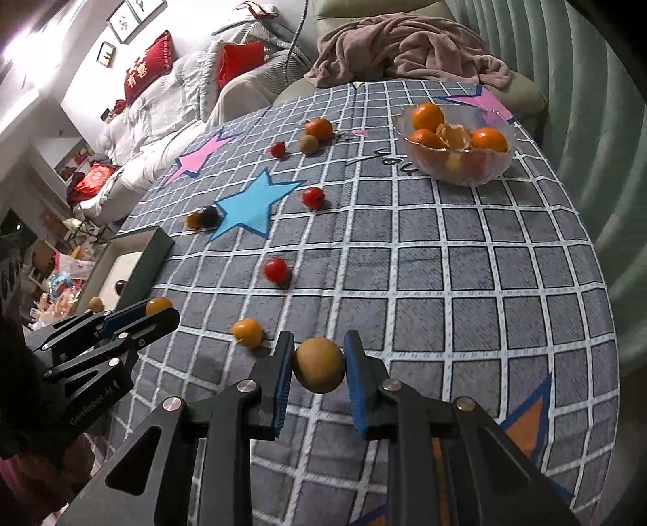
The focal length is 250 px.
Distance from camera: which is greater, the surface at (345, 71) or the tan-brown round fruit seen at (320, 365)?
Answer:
The surface at (345, 71).
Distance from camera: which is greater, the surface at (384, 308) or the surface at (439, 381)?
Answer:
The surface at (384, 308).
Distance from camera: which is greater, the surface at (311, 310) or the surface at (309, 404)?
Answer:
The surface at (311, 310).
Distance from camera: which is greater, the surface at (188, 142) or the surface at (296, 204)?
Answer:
The surface at (188, 142).
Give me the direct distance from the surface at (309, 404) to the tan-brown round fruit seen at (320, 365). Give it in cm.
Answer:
6 centimetres.
